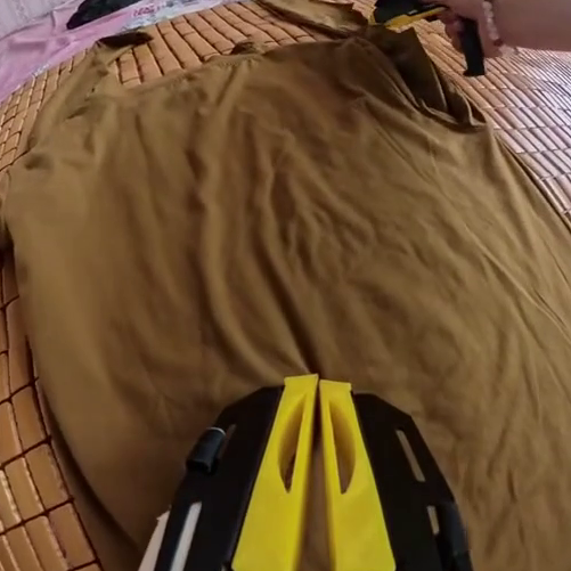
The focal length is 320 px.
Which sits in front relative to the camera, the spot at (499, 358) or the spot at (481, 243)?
The spot at (499, 358)

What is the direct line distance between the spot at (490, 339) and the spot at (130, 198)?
12 inches

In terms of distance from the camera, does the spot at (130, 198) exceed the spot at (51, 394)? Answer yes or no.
Yes

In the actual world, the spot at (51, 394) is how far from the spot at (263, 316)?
6 inches

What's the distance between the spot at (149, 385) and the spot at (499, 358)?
10 inches

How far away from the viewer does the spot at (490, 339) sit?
8 inches

